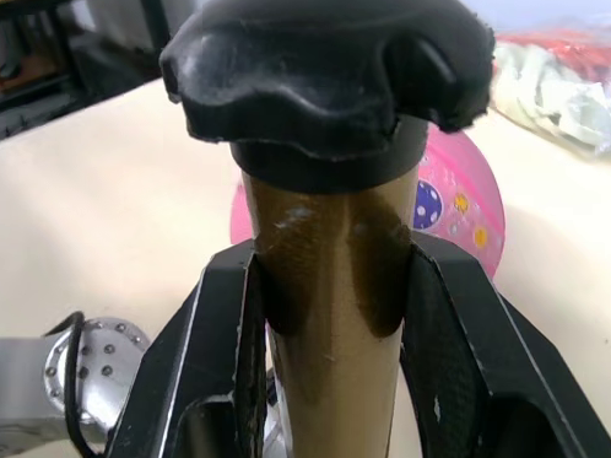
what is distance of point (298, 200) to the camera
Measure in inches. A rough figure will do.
3 in

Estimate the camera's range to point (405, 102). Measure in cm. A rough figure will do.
6 cm

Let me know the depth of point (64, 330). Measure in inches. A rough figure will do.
11 in

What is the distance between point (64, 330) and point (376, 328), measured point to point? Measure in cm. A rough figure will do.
24 cm

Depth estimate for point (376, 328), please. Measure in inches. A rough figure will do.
3 in

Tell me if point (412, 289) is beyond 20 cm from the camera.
No

